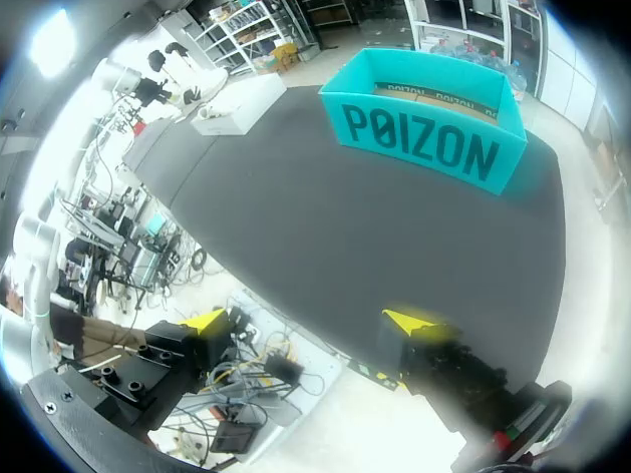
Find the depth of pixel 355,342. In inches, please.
12.5 in
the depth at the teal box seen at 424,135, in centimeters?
31.8 cm
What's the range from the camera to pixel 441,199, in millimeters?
355 mm
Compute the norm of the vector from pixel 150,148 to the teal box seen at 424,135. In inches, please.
78.4 in
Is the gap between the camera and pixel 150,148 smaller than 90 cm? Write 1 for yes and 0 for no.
0
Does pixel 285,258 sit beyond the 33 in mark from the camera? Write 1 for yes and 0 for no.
0
